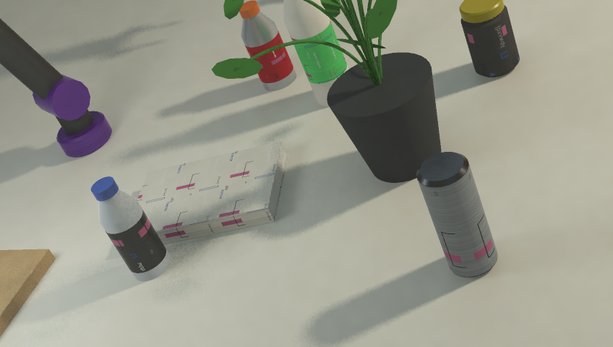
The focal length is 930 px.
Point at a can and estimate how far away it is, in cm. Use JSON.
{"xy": [457, 213], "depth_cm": 92.1}
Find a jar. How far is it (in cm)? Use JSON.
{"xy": [489, 37], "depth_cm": 121.0}
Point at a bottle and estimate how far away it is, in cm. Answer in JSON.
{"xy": [262, 39], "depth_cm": 138.2}
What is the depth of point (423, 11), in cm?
146.6
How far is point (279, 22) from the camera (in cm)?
161.8
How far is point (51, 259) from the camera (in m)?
1.274
